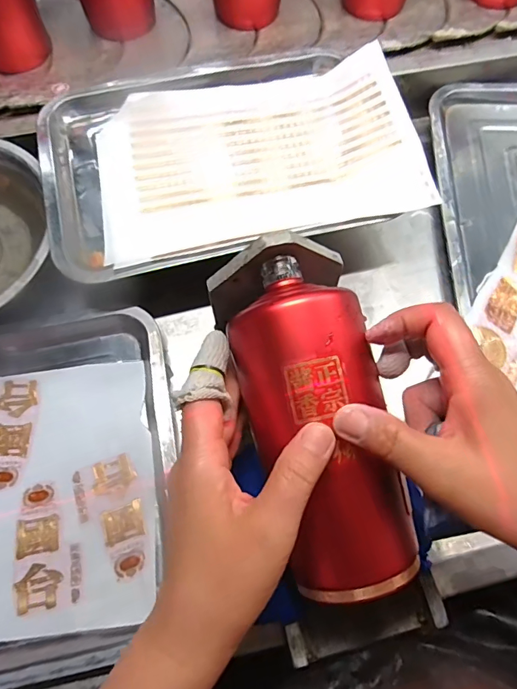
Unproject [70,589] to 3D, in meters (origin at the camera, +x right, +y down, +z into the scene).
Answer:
(-0.133, 0.174, 0.312)

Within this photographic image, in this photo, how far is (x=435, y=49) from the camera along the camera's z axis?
498 mm

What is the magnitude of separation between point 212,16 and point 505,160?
0.37m

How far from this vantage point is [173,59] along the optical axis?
48.9 centimetres

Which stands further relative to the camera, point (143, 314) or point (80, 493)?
point (143, 314)

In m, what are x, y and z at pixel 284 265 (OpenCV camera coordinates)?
(0.017, -0.051, 0.283)

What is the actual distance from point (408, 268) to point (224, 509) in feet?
0.99

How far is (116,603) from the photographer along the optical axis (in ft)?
1.00

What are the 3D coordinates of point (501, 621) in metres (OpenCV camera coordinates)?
(0.193, 0.220, 0.348)

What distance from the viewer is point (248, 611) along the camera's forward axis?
0.661ft

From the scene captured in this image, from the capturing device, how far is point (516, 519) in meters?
0.20

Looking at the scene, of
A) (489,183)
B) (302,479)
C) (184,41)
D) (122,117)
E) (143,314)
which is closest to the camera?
(302,479)

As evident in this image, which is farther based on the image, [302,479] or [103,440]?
[103,440]

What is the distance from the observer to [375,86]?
0.41 metres

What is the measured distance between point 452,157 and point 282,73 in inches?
7.77

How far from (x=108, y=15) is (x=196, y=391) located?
1.573ft

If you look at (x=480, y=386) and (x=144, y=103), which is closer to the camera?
(x=480, y=386)

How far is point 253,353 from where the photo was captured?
0.849 ft

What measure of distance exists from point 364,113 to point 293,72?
93 millimetres

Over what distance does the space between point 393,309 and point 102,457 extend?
0.911 feet

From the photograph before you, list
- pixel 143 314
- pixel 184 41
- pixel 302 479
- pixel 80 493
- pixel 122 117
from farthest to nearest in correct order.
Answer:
pixel 184 41, pixel 122 117, pixel 143 314, pixel 80 493, pixel 302 479

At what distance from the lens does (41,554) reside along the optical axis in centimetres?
32.2

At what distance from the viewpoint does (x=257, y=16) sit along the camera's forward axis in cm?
49.5
